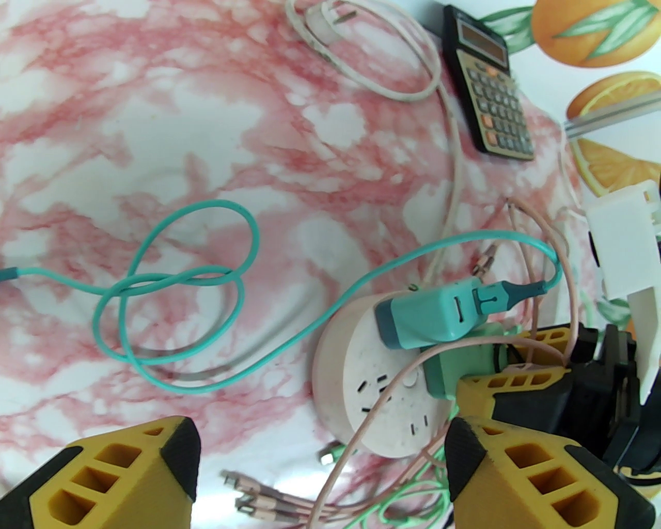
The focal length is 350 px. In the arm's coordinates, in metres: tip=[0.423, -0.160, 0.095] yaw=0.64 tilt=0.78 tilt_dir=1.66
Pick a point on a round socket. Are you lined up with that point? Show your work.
Round socket: at (361, 371)
Spot straight below the gripper: (222, 381)
Gap right in the image ≈ 0.063 m
Gap up in the image ≈ 0.006 m
Image right, in the arm's axes = (cos(yaw), sin(yaw)) = (cos(0.64), sin(0.64)) = (0.802, 0.597)
Image up, in the arm's axes = (-sin(yaw), cos(yaw)) = (-0.597, 0.802)
Move = gap right · image right + gap up · image up = 0.063 · (0.802, 0.597) + 0.006 · (-0.597, 0.802) = (0.047, 0.042) m
Target = tip + move = (0.423, -0.160) + (0.047, 0.042) = (0.470, -0.118) m
Length of the move = √(0.047² + 0.042²) = 0.063 m
Lined up (within 0.02 m)? 0.063 ≥ 0.02, so no
